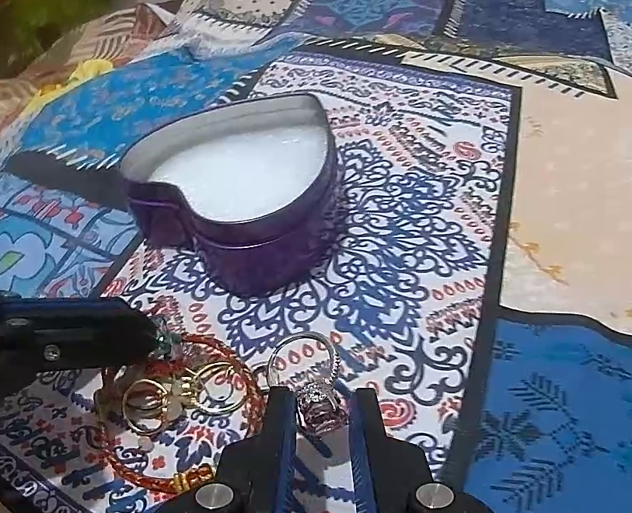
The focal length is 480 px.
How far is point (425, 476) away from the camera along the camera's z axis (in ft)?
0.28

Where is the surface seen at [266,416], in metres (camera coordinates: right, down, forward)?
(-0.011, 0.036, 0.104)

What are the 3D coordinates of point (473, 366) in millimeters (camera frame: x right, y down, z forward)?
(51, 35, 148)

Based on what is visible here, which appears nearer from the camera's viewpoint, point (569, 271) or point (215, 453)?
point (215, 453)

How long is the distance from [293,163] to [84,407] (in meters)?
0.13

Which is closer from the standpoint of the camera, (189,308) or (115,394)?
(115,394)

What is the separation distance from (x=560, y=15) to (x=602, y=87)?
0.34 metres

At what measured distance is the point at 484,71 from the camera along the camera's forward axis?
30.6 centimetres

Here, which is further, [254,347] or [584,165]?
[584,165]

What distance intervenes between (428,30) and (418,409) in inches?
18.47

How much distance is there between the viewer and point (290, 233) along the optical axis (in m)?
0.17

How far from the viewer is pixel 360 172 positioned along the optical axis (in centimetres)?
24.2

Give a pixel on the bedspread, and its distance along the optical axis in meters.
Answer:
(602,239), 0.196 meters

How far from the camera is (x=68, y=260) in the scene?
222 millimetres

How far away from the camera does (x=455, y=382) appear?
0.472 feet

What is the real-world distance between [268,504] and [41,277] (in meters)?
0.19

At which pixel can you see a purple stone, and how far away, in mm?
(318,394), 147 mm

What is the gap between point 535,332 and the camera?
0.520ft

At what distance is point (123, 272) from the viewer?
8.57 inches
